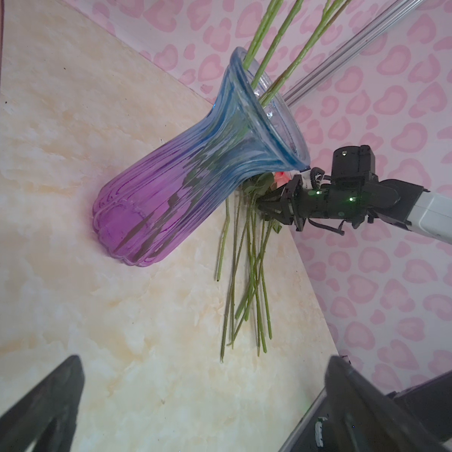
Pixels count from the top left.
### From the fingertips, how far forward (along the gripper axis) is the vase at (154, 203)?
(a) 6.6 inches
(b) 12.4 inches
(a) 6.6 inches

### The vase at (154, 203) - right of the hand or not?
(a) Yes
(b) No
(b) No

